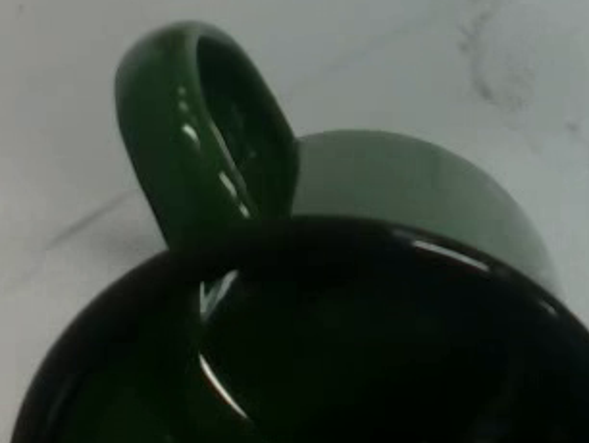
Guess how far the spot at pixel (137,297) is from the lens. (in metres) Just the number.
0.138
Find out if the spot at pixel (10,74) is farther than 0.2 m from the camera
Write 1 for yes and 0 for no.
1
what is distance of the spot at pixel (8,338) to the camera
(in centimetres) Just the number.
30.1
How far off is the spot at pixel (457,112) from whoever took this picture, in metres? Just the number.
0.284
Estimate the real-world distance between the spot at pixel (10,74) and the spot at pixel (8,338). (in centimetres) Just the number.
6.6
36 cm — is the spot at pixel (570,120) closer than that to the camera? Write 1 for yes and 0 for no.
1
